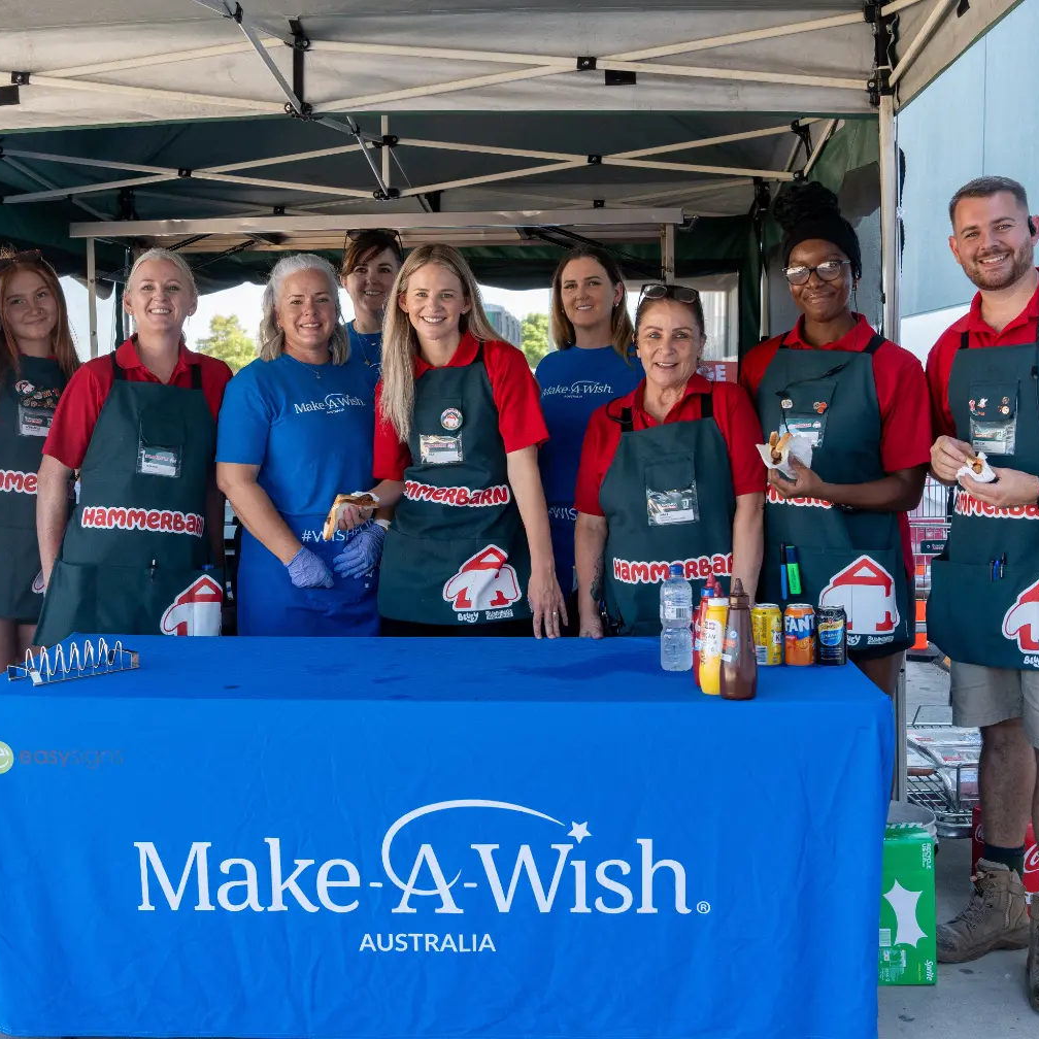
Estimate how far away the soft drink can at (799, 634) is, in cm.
246.1
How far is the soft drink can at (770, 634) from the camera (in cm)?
246.9
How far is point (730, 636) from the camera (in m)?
2.162
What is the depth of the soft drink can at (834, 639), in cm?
246.9
